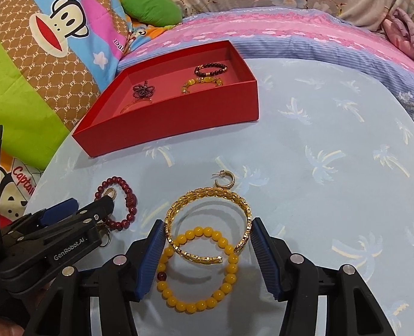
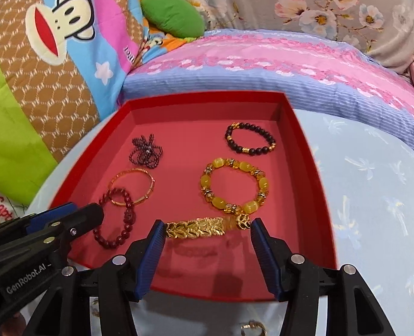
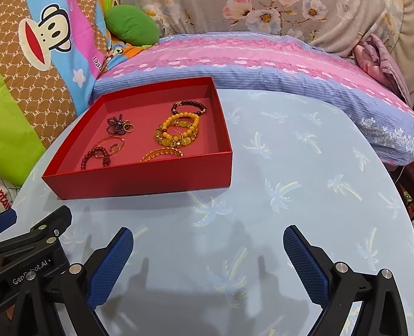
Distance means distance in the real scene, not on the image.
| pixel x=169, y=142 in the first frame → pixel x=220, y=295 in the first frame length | 16.7cm. |
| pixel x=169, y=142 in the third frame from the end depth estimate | 21.3cm. |
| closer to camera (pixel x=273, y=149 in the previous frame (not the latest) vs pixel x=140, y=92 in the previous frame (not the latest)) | Pixel x=273, y=149 in the previous frame (not the latest). |
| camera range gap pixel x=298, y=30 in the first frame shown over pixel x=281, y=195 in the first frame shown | 24.7cm. |
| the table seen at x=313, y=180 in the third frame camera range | 20.4cm. |
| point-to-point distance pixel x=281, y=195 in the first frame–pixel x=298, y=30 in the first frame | 53.9cm. |
